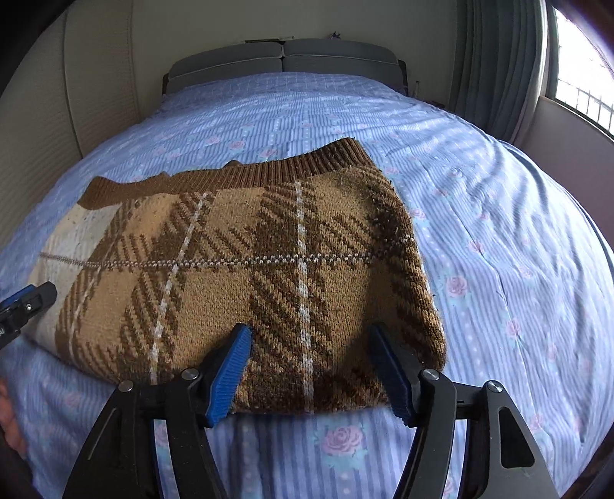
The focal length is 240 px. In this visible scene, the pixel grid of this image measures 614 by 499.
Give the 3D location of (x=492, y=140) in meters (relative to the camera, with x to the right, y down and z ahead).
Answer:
(0.624, -0.426, 0.549)

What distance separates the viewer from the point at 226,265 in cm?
13.2

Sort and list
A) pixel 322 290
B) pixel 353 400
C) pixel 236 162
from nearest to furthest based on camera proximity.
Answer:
pixel 353 400, pixel 322 290, pixel 236 162

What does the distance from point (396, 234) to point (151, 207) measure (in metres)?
0.198

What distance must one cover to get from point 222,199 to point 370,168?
0.403 feet

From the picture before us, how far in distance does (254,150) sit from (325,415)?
310 millimetres

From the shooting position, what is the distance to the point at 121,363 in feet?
0.303

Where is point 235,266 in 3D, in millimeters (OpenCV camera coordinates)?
(-44, 1, 132)

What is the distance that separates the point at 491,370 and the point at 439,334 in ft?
0.276

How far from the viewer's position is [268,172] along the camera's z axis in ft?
0.661

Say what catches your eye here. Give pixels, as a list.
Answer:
- grey headboard (284, 58)

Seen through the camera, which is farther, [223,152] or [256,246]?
[223,152]

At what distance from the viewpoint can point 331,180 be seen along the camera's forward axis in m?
0.177

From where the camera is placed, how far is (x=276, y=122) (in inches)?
14.47

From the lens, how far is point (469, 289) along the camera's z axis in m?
0.156

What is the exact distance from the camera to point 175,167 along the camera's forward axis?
0.903 ft

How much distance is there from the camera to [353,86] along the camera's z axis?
0.995 meters

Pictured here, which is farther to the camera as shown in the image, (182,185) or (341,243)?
(182,185)
